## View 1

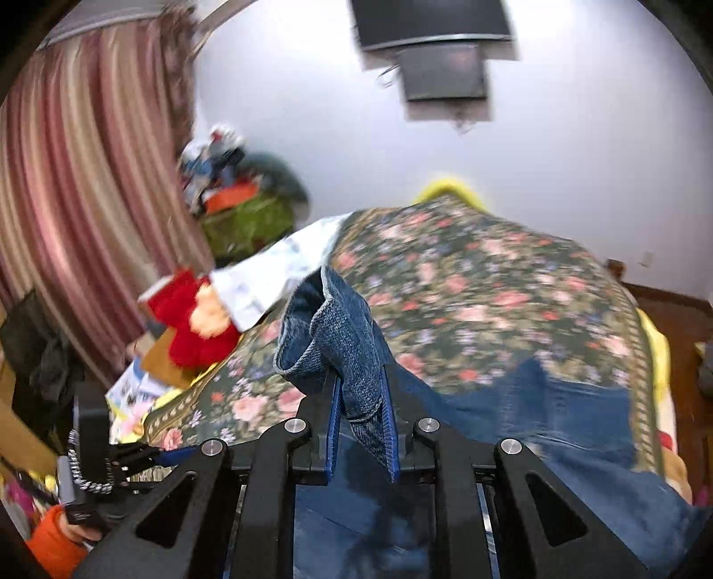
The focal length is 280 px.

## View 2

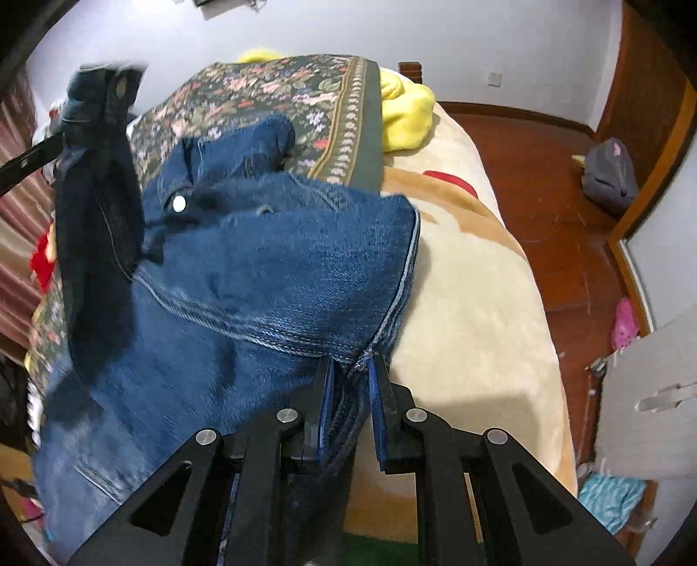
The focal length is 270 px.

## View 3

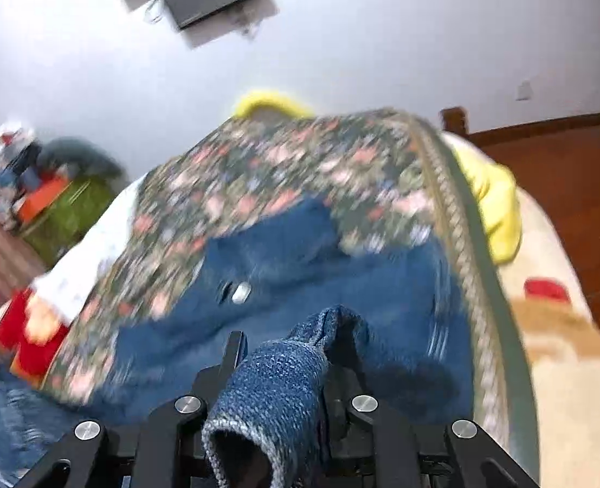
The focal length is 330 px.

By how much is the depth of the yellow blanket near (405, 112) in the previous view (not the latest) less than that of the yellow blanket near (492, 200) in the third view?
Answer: 11.0 centimeters
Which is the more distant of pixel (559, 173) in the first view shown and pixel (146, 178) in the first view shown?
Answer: pixel (146, 178) in the first view shown
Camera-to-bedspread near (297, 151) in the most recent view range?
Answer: 69.6 centimeters
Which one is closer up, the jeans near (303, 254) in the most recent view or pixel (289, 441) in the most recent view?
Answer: pixel (289, 441) in the most recent view
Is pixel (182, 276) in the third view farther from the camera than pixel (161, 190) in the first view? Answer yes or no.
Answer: no
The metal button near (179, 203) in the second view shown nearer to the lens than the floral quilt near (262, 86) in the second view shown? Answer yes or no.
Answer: yes
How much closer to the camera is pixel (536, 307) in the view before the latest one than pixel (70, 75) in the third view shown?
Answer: 108.0 centimeters
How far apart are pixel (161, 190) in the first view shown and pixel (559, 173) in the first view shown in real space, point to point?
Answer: 224.7 centimeters
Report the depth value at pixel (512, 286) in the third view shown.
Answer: 36.0 centimeters
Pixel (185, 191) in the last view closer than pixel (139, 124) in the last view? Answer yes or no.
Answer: yes
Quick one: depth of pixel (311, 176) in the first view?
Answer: 153.6 centimeters
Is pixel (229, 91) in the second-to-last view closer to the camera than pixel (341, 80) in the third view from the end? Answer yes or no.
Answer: yes
